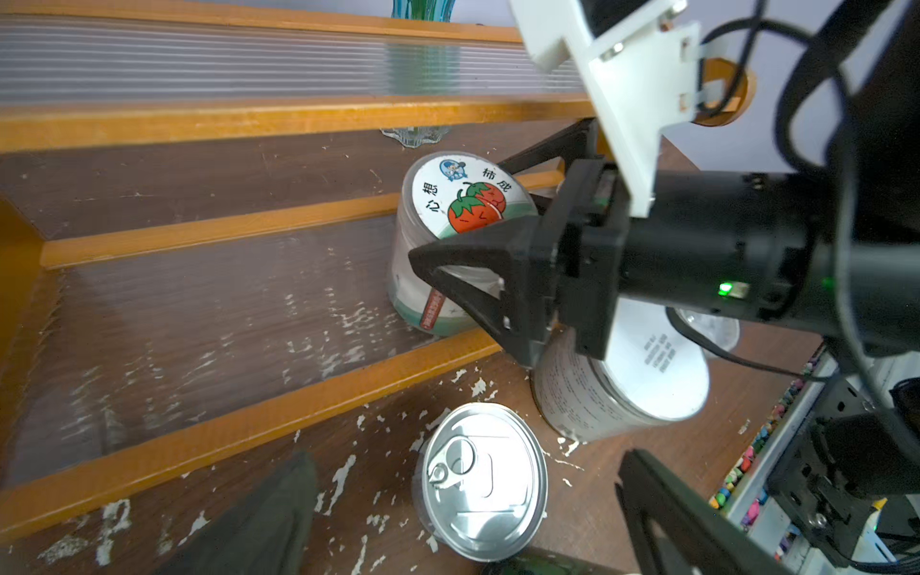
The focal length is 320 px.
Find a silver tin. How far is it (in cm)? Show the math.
Pixel: (480, 486)
Edges: (430, 437), (537, 528)
Apparent size = √((537 - 430)² + (528 - 437)²) = 140 px
Physical size ≈ 7.5 cm
Distance from the camera = focal length · physical size / apparent size = 320 · 7.5 / 140 = 17.1 cm
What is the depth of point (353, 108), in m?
0.138
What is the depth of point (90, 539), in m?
0.176
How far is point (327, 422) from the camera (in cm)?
23.1
